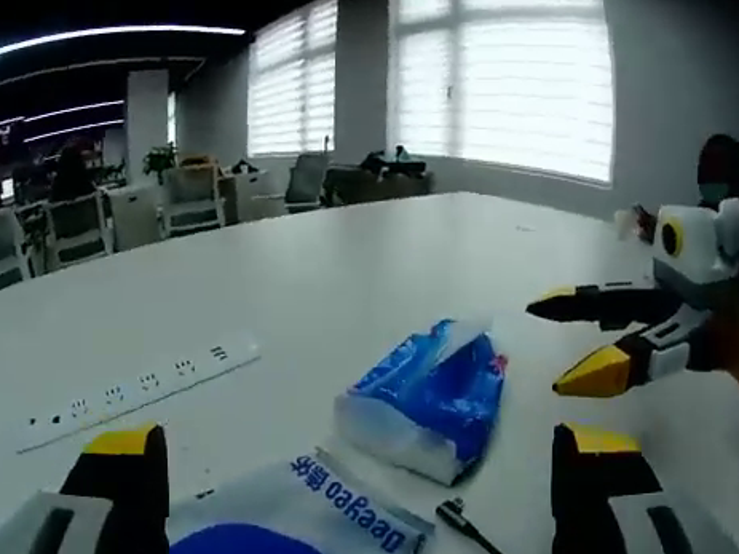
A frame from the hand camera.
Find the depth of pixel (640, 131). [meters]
1.27 meters.
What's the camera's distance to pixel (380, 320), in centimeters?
43 centimeters.
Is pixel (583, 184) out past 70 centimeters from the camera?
Yes.
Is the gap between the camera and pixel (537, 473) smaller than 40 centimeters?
Yes.
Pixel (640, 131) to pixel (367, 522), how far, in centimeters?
208 centimeters.
